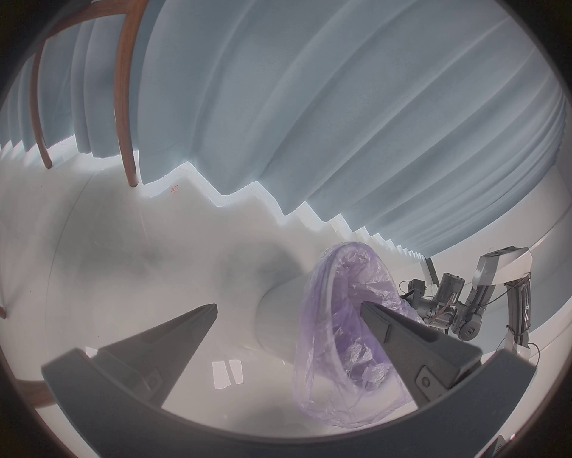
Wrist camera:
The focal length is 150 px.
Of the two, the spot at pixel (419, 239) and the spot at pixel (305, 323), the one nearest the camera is the spot at pixel (305, 323).
